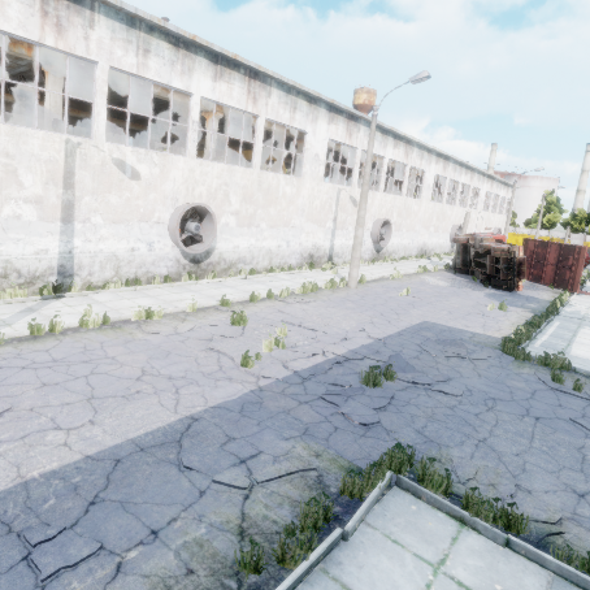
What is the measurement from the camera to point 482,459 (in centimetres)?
758

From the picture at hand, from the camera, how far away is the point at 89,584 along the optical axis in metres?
4.37

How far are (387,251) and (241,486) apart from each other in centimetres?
3010

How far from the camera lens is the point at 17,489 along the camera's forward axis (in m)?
5.42

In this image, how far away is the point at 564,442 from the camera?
8.55 m

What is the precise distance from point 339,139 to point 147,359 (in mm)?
20230

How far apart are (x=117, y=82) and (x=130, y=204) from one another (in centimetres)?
584

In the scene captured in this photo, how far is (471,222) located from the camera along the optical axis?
5050 cm

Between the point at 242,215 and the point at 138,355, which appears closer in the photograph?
the point at 138,355

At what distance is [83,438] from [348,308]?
1189 cm

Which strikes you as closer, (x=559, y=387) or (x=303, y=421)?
(x=303, y=421)

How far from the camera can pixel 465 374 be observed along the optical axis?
37.4 feet

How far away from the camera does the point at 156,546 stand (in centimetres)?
492

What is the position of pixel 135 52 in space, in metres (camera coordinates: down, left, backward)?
(-8.85, 5.81, -14.14)

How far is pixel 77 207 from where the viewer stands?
549 inches

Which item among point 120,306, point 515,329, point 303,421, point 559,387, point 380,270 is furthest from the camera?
point 380,270

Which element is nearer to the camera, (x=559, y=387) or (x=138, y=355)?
(x=138, y=355)

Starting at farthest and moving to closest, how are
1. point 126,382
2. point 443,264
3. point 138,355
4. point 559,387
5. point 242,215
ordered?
point 443,264
point 242,215
point 559,387
point 138,355
point 126,382

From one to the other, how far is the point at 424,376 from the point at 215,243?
11833mm

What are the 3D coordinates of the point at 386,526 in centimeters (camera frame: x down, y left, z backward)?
(295, -116, -573)

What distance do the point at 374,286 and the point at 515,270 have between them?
9.38 m

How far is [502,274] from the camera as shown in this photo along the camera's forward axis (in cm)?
2641

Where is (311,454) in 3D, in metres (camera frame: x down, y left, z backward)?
(2.55, -0.24, -7.04)
